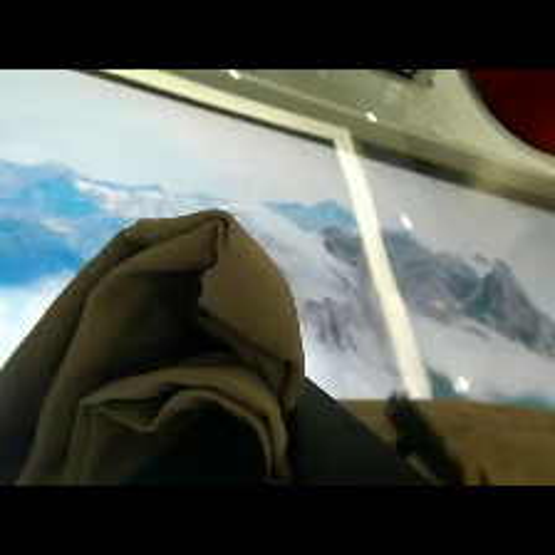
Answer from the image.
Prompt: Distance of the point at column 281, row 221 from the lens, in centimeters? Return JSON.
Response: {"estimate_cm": 68.8}

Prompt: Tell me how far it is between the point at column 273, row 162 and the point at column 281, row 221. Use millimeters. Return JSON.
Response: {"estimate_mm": 102}

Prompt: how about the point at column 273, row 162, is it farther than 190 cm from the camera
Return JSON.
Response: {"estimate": false}

